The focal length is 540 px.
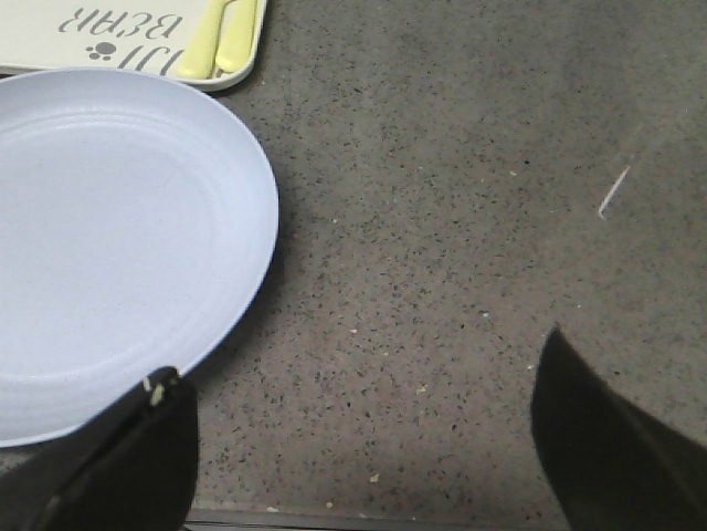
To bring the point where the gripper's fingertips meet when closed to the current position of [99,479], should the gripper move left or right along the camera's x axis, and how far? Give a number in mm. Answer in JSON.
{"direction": "left", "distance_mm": 38}

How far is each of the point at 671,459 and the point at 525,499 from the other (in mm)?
193

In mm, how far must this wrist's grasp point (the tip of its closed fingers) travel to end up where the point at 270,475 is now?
149

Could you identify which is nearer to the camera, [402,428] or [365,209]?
[402,428]

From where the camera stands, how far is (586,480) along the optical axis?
0.303ft

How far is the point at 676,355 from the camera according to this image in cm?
28.8

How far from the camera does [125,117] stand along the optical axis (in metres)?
0.34

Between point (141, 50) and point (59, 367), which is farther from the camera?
point (141, 50)

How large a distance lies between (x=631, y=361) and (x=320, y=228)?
0.594ft

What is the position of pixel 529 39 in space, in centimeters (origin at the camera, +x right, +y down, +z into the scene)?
(14.1, -16.7, 43.0)

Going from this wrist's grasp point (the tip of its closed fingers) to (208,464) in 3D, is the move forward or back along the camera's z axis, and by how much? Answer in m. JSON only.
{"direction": "forward", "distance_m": 0.128}

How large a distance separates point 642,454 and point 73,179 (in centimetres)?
33.2

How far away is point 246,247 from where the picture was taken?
29.3 centimetres

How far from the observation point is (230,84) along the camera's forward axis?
1.213 ft

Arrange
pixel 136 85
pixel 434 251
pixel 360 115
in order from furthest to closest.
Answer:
pixel 360 115
pixel 136 85
pixel 434 251

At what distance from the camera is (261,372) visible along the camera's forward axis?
0.27 m

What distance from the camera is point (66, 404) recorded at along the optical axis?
10.02 inches

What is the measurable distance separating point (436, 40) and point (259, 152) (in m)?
0.20

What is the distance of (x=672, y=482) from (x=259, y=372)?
0.22 meters

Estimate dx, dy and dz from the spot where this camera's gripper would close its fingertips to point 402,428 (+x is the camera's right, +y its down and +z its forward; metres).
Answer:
(0.022, 0.051, 0.142)

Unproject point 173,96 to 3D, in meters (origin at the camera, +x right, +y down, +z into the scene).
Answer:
(-0.107, -0.095, 0.334)

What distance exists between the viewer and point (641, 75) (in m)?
0.41

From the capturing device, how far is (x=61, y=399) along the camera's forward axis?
25.6cm

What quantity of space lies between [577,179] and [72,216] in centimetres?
30.8

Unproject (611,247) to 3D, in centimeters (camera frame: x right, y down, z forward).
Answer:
(15.5, -0.3, 32.4)

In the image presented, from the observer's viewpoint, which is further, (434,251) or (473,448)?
(434,251)

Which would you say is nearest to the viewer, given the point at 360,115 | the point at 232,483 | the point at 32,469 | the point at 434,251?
the point at 32,469
